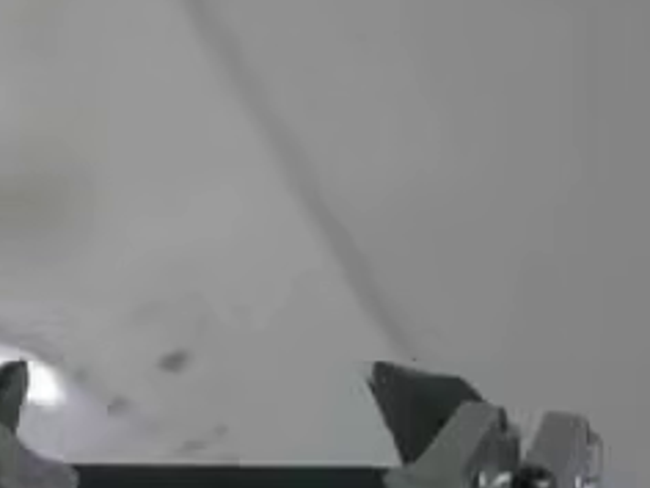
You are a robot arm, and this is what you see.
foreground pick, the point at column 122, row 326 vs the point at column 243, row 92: the point at column 122, row 326
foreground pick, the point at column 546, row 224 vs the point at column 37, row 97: the point at column 37, row 97
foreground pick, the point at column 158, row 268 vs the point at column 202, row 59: the point at column 158, row 268
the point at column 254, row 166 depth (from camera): 483 millimeters
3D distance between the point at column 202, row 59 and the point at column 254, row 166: 69 millimeters
